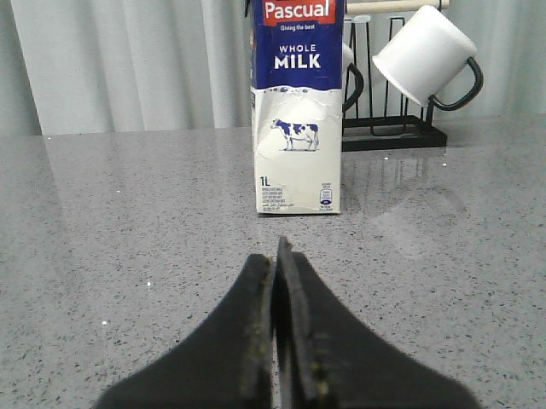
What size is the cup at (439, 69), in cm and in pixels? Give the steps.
Real size ≈ 11.8 cm
Endpoints: (399, 30), (471, 100)
Size in the image = √((471 - 399)² + (100 - 30)²) = 100 px
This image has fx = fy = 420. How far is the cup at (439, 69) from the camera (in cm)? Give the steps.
Distance from the camera = focal length · real size / size in the image = 420 · 11.8 / 100 = 49.6 cm
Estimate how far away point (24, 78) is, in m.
0.682
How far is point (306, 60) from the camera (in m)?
0.321
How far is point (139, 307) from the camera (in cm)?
26.6
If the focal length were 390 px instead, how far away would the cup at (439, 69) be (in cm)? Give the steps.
Distance from the camera = focal length · real size / size in the image = 390 · 11.8 / 100 = 46.0 cm
